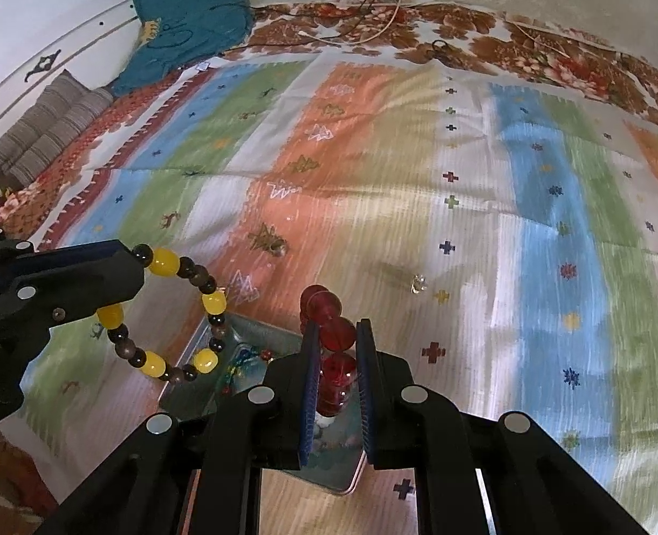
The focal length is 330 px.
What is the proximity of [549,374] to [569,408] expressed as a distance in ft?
0.129

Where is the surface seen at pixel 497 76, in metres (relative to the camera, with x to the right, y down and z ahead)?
(0.352, -0.399, 0.548)

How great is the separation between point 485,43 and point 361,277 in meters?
0.722

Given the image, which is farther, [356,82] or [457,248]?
[356,82]

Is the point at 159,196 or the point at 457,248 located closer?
the point at 457,248

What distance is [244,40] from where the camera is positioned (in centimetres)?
75.4

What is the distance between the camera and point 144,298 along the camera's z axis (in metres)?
0.314

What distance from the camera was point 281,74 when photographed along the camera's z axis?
58.9 centimetres

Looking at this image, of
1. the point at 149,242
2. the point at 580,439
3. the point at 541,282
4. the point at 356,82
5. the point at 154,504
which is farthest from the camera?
the point at 356,82

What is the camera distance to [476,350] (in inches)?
10.11

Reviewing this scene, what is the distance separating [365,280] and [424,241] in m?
0.076

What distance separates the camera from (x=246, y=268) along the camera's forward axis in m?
0.334

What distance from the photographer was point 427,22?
676mm

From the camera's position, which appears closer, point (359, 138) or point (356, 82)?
point (359, 138)

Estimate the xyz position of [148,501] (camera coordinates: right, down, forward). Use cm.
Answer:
(-3.5, 4.5, 4.4)

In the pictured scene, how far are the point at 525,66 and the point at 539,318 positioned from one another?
651 millimetres

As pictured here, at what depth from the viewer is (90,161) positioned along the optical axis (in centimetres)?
51.9

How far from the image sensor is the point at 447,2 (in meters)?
0.673

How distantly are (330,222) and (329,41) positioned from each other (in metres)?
0.595

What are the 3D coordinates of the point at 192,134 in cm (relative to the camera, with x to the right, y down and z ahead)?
(-23.4, -22.2, 49.7)

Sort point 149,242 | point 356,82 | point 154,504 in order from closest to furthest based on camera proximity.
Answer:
1. point 154,504
2. point 149,242
3. point 356,82

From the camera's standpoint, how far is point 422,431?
6.8 cm

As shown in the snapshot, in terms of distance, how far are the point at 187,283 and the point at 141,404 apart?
0.435ft
